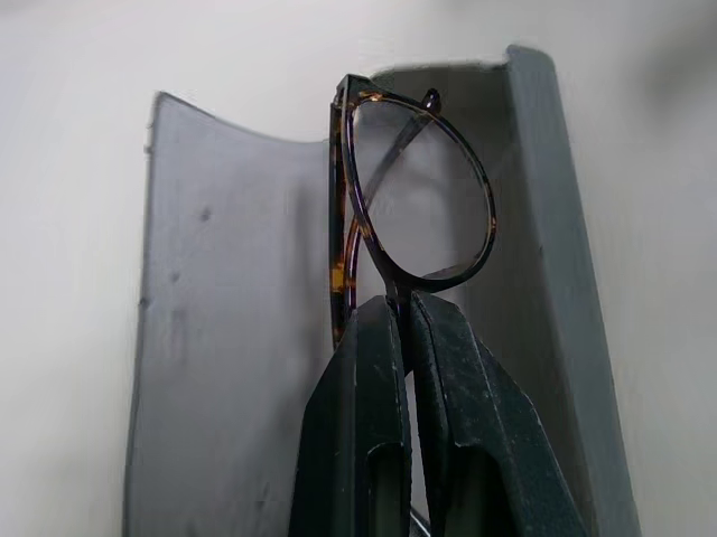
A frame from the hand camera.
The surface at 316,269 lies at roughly 0.152 meters from the camera.
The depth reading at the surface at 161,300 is 0.160 meters.
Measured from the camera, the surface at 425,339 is 0.075 meters away.
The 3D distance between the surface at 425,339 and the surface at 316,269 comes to 0.083 meters.
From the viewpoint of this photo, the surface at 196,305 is 0.157 meters away.
